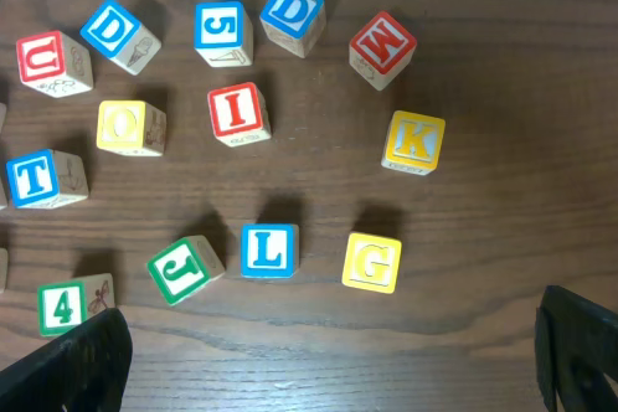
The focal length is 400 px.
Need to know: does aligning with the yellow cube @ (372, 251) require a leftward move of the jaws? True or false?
False
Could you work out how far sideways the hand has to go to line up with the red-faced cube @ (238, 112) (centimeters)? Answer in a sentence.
The lateral shift required before the jaws line up with the red-faced cube @ (238, 112) is 5.0 cm left.
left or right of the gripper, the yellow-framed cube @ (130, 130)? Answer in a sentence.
To line up with the yellow-framed cube @ (130, 130), the gripper must shift left.
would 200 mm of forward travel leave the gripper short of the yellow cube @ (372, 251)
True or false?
False
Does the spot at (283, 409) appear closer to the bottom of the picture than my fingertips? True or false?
True.
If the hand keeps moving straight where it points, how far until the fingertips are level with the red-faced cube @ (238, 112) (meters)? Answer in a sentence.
Moving straight along its axis, the tool tip reaches the level of the red-faced cube @ (238, 112) after 0.166 m.
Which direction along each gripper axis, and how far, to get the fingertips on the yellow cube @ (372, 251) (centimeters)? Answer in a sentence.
Measured from the fingertips in gripper coordinates, the yellow cube @ (372, 251) lies 2.9 cm right, 5.7 cm down and 12.2 cm forward.
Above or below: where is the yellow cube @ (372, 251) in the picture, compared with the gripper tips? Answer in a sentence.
The yellow cube @ (372, 251) appears above the gripper tips in the picture.
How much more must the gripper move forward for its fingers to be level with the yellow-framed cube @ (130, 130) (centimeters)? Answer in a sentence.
Depth-wise, along the approach, the yellow-framed cube @ (130, 130) lies in front of the fingers by 16.5 cm.
